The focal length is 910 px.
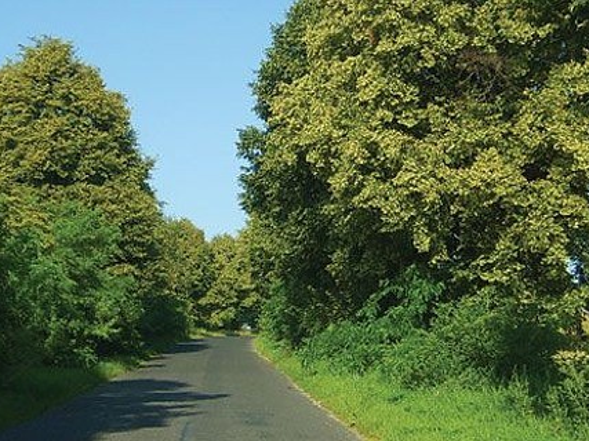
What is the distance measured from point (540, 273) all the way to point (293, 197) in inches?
419

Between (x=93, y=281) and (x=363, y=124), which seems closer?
(x=363, y=124)

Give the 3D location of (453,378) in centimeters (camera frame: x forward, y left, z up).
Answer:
(1814, -311, -311)

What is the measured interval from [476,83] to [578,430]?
11989 mm

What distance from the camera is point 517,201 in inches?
758

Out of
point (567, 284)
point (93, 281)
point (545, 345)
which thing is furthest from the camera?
point (93, 281)

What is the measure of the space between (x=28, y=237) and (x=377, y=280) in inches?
395

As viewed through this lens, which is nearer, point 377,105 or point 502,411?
point 502,411

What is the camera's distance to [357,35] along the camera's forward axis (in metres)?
21.0

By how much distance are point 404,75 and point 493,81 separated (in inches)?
86.1

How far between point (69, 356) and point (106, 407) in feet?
35.3

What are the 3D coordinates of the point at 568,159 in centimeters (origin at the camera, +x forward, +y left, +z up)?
(1948, -575, 129)

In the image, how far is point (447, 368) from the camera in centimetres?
1859

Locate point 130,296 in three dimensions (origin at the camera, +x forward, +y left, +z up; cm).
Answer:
(3808, 692, -323)

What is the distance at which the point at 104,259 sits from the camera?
33.4 m

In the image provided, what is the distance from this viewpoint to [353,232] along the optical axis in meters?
23.1

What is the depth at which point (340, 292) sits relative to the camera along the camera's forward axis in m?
31.4

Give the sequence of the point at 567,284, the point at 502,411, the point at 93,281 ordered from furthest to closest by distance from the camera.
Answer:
the point at 93,281 > the point at 567,284 > the point at 502,411

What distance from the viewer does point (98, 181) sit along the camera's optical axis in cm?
4227

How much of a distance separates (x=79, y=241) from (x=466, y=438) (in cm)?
2236

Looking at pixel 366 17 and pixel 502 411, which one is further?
pixel 366 17

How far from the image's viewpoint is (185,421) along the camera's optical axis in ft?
55.5

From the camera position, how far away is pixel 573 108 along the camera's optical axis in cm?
1158
